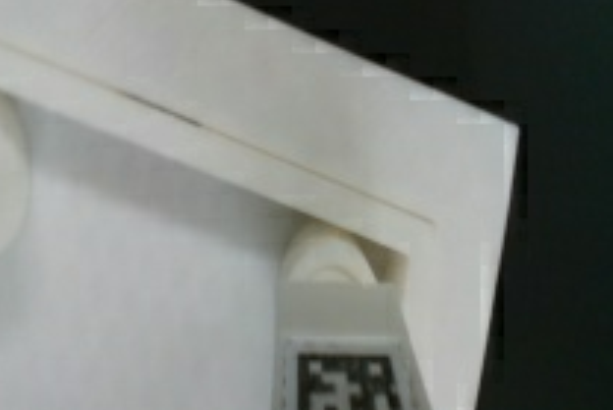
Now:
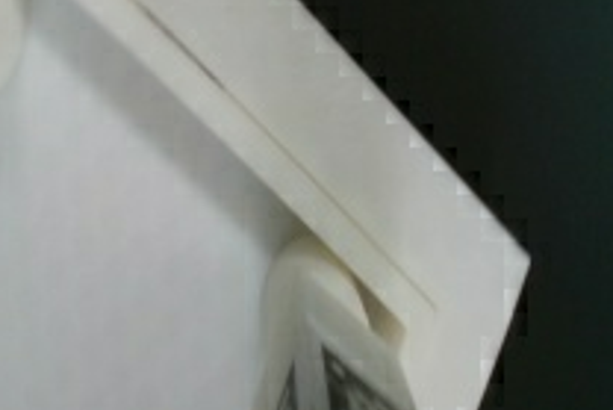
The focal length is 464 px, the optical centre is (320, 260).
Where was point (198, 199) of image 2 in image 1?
[203, 241]
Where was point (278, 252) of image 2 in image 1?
[284, 252]
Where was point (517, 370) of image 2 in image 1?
[537, 249]
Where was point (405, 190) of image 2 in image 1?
[383, 128]
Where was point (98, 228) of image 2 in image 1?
[121, 313]
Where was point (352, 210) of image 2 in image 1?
[336, 174]
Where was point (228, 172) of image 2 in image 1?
[225, 203]
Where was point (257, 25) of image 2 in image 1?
[220, 50]
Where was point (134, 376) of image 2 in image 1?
out of view
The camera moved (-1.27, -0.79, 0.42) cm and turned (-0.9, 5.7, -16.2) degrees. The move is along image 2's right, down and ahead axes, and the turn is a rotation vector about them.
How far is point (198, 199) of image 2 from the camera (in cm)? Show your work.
Same point in image 1: (203, 241)
Lens distortion: small, but non-square pixels can throw off triangulation
Depth by eye ≈ 14.5 cm
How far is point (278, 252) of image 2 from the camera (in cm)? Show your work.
Same point in image 1: (284, 252)
Lens distortion: small
Corrected for the turn = (284, 252) rotated by (0.9, -5.7, 16.2) degrees = (242, 228)
Disparity in x = 242 - 278 = -36 px
Pixels from centre = 242 - 320 = -78 px
Depth = (focal length · move right - pixels from centre · move ahead) / disparity = (464 · (-1.27) - (-78) · 0.42) / (-36) = (-589.28 - (-32.76)) / (-36) = -556.52 / (-36) = 15.5 cm
